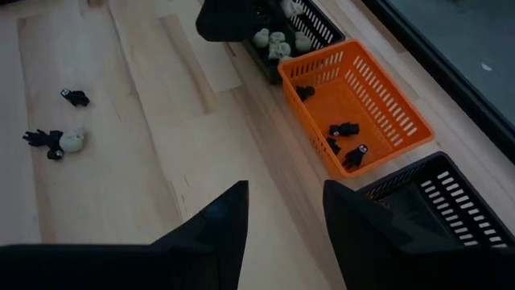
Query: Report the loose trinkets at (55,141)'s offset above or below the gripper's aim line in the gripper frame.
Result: 4.8 cm down.
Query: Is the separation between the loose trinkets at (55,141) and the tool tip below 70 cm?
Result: Yes.
